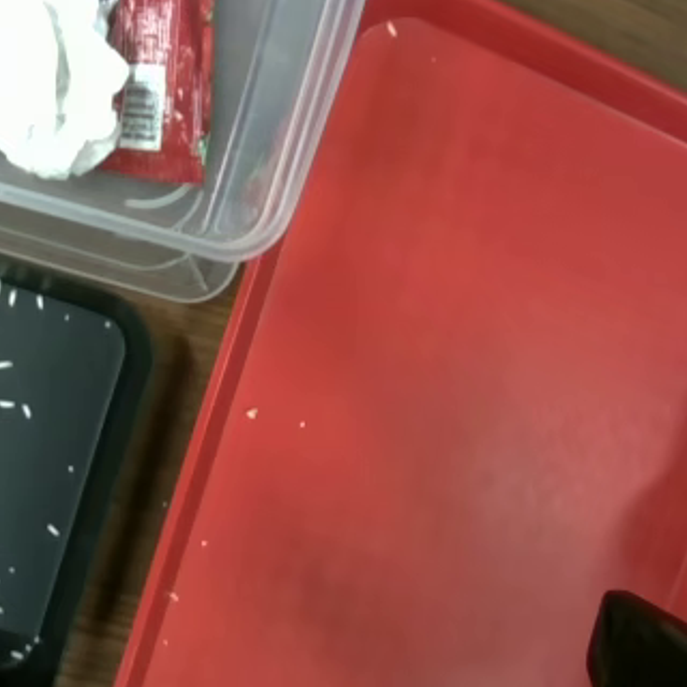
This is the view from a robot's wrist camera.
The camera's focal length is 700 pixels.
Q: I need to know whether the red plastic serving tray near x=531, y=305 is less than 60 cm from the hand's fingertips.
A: Yes
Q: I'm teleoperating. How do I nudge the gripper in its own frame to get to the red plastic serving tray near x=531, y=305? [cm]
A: Right: 13.5 cm, then down: 4.5 cm, then forward: 25.4 cm
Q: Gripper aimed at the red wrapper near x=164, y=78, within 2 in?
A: No
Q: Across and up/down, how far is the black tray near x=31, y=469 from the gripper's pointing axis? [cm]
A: Left: 9.8 cm, then down: 9.4 cm
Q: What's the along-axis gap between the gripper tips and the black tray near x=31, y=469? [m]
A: 0.183 m
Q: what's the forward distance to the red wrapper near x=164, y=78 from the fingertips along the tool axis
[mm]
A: 233 mm
